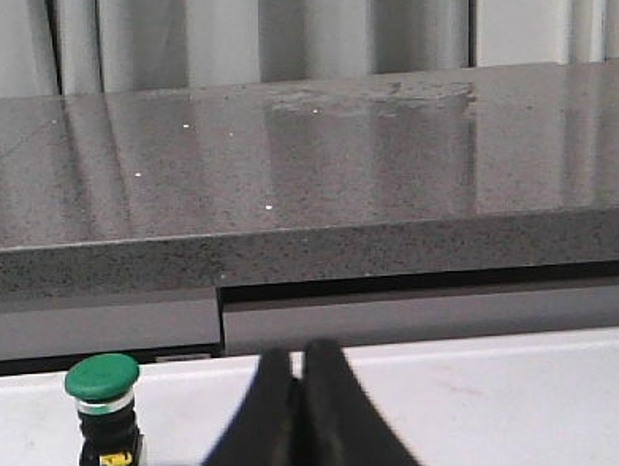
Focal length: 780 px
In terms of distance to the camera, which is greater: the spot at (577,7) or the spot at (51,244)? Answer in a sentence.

The spot at (577,7), it's more distant.

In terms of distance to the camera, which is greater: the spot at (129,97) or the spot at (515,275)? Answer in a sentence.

The spot at (129,97), it's more distant.

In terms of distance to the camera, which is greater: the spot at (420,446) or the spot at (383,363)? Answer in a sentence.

The spot at (383,363), it's more distant.

